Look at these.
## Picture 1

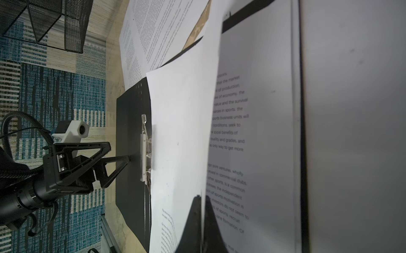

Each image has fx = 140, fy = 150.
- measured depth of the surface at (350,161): 76 mm
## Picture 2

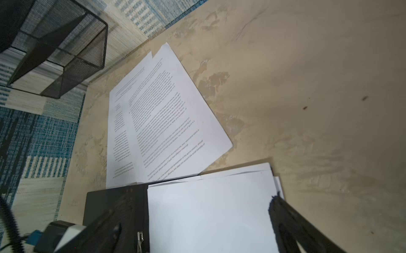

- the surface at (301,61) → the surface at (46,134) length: 808 mm
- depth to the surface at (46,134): 542 mm
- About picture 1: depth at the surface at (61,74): 575 mm
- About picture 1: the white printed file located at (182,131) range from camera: 179 mm
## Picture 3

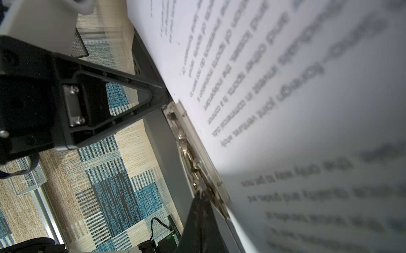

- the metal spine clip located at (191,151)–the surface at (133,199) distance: 747 mm
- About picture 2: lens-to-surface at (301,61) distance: 180 mm
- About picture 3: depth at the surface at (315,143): 40 mm
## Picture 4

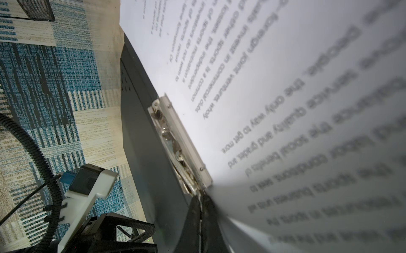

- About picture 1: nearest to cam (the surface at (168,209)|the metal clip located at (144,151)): the surface at (168,209)
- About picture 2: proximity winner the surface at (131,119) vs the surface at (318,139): the surface at (318,139)
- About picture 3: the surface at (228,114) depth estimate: 62 mm
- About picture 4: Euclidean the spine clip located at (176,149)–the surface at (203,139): 32 mm
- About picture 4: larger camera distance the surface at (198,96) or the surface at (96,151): the surface at (96,151)
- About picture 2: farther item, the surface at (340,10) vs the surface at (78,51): the surface at (78,51)
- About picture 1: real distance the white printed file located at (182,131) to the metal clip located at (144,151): 124 mm
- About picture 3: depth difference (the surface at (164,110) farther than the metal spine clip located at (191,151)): 24 mm
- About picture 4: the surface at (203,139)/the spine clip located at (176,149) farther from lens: the spine clip located at (176,149)
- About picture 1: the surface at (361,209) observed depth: 73 mm
